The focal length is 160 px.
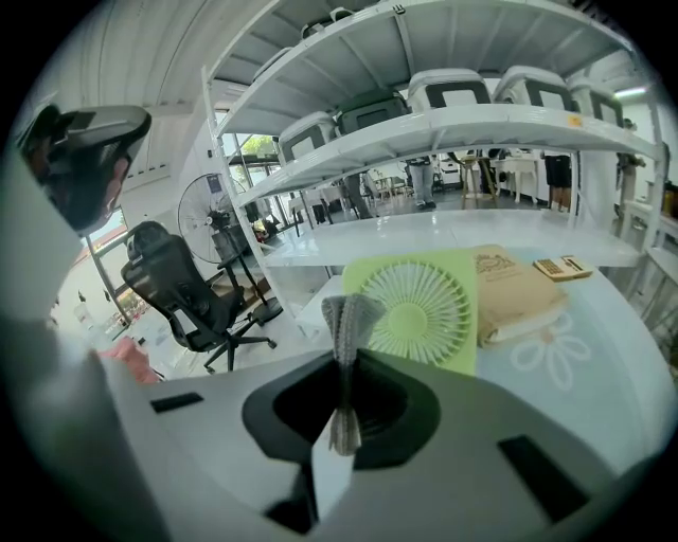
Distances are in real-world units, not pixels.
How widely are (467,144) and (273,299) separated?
213.3cm

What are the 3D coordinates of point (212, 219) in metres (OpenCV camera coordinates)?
(-1.124, -0.412, 1.098)

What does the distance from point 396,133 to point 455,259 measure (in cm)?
40.2

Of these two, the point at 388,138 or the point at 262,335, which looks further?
the point at 262,335

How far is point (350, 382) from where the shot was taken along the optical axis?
88 mm

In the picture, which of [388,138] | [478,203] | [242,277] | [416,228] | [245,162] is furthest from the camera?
[245,162]

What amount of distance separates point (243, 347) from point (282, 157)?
148.2cm

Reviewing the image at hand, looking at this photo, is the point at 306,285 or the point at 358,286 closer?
the point at 358,286

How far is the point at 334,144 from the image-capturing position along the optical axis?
41.4 cm

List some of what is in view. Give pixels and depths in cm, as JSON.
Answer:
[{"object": "grey cloth", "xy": [350, 314], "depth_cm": 9.9}, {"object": "fan", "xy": [422, 312], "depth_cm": 13.9}]

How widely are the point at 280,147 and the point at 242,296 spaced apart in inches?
40.46

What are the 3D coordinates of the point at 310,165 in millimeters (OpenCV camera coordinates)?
(-114, -346, 479)

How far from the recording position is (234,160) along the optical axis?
11.738 feet

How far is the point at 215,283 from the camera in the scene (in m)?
2.71

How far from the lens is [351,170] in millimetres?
969

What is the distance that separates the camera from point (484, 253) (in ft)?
0.89

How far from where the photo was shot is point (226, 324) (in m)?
0.85

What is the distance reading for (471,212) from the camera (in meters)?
0.75
